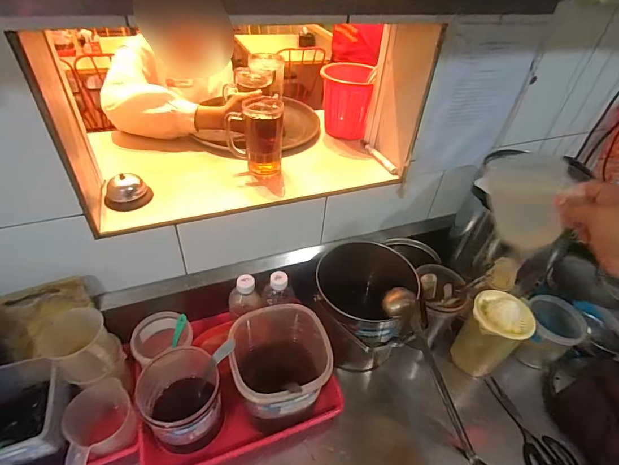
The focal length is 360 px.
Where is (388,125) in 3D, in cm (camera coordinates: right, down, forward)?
(17.5, -23.7, 78.8)

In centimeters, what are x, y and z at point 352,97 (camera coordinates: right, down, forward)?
(9.9, -31.4, 82.8)

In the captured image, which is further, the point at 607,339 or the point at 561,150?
the point at 561,150

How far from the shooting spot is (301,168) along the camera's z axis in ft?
2.596

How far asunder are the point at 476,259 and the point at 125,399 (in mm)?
728

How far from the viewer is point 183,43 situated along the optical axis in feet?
3.240

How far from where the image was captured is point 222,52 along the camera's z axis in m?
1.062

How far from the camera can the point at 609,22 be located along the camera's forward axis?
2.343 feet

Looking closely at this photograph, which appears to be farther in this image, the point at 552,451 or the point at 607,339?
the point at 607,339

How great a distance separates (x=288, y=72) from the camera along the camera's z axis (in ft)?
8.644

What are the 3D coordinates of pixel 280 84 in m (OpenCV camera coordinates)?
(-0.070, -0.359, 0.864)

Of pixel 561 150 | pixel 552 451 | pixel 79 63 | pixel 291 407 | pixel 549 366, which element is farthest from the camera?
pixel 79 63

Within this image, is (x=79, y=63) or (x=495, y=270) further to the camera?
(x=79, y=63)

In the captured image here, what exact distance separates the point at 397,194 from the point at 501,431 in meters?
0.530

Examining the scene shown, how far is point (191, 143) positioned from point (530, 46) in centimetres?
74.0

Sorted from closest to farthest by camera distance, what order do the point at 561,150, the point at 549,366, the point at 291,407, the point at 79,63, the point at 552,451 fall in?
the point at 291,407 → the point at 552,451 → the point at 549,366 → the point at 561,150 → the point at 79,63

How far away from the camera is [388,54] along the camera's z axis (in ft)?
2.422

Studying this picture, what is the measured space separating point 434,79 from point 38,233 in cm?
73.6

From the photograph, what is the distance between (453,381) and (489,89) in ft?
2.148

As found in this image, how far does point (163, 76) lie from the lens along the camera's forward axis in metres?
0.991

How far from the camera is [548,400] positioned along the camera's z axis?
29.56 inches

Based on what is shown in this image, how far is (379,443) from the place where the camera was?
35.89 inches

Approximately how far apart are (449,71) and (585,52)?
351 millimetres
